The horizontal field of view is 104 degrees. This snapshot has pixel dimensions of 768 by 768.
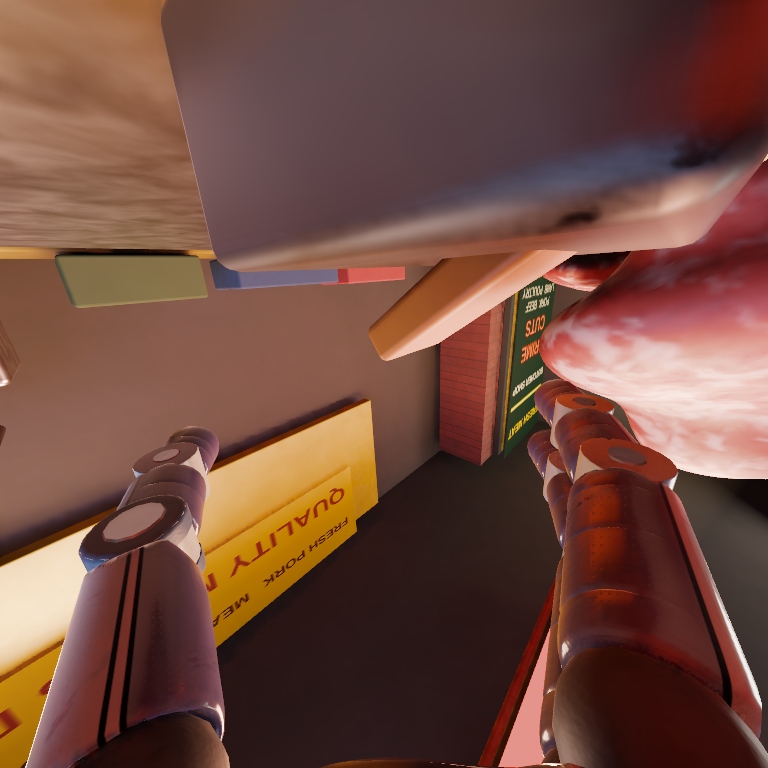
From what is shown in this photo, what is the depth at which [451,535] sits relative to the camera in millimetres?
2680

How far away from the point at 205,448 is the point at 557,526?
12.4cm

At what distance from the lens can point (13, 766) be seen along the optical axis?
1301 mm

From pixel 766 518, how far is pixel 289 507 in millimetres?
4150

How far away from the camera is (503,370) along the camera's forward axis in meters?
3.06

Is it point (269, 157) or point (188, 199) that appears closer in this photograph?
point (269, 157)

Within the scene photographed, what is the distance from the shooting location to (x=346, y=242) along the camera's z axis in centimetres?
6.3

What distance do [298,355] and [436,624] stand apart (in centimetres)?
207.1

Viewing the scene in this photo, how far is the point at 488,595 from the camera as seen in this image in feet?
7.12

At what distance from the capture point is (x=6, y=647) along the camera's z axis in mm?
1236

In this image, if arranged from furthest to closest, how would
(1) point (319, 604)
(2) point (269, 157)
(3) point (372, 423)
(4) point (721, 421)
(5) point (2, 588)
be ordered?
1. (3) point (372, 423)
2. (1) point (319, 604)
3. (5) point (2, 588)
4. (4) point (721, 421)
5. (2) point (269, 157)

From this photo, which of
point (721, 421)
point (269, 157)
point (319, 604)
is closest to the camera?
point (269, 157)

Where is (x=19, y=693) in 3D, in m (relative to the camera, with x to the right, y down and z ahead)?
(-1.552, 1.318, 1.268)

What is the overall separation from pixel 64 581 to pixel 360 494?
1840mm

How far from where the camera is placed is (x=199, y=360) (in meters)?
1.68

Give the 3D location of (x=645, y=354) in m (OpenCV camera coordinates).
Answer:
(0.240, -0.027, 0.274)

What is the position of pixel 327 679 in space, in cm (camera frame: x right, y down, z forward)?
(-33.5, 175.3, 176.6)

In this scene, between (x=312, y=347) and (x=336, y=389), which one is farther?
(x=336, y=389)

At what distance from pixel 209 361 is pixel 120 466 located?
674 millimetres

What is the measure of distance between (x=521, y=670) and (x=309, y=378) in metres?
2.08

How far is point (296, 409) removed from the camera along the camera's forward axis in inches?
86.94

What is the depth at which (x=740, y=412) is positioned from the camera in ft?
1.12

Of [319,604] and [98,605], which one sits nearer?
[98,605]
